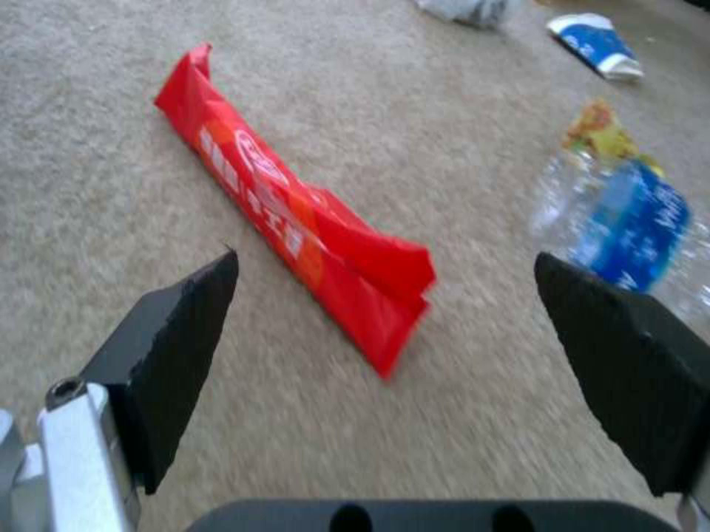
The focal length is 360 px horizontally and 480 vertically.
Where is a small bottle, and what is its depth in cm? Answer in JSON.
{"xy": [629, 222], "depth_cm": 22.9}
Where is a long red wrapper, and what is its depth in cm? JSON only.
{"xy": [296, 222], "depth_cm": 19.6}
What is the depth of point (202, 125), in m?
0.231
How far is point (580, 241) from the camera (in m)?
0.247
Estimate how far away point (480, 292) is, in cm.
23.6
